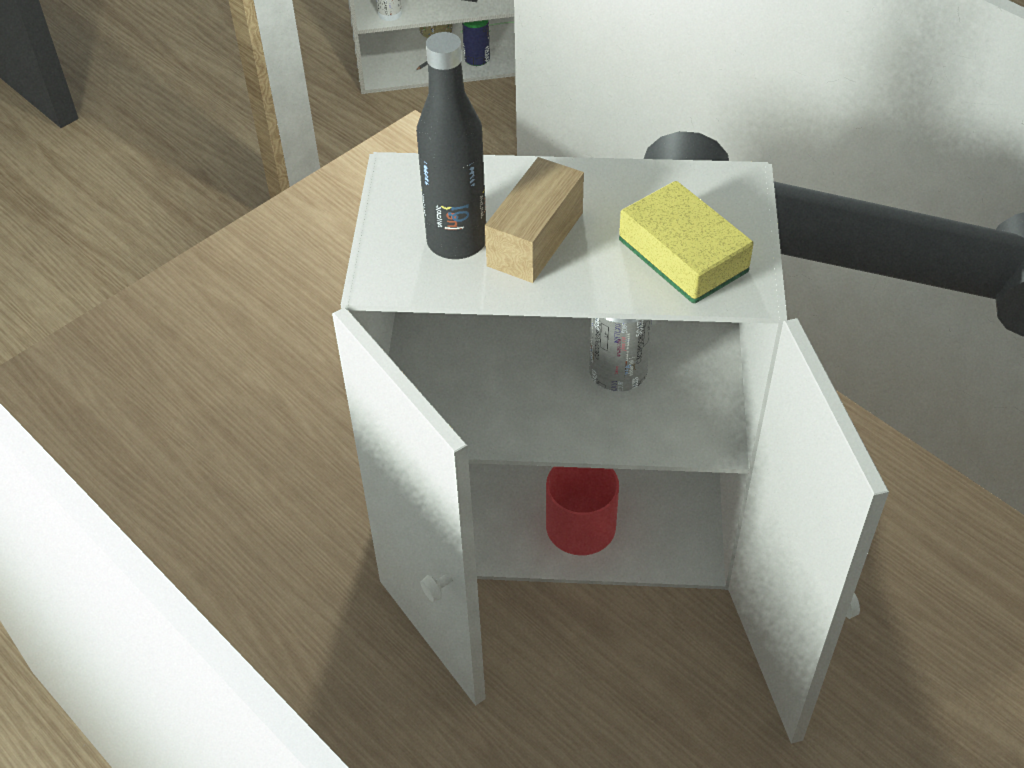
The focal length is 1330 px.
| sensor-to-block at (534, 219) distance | 1.26 metres. |
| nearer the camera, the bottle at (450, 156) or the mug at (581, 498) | The bottle. |
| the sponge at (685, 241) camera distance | 1.25 metres. |
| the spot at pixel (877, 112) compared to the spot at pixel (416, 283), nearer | The spot at pixel (416, 283). |
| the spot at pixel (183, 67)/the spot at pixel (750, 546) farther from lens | The spot at pixel (183, 67). |
